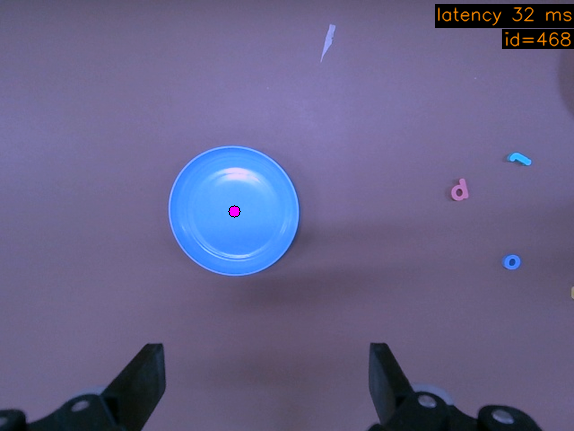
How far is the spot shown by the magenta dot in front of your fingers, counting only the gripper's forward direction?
Close to 38.5 centimeters.
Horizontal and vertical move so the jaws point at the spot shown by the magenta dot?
Just 7.7 centimeters left and 4.1 centimeters up.
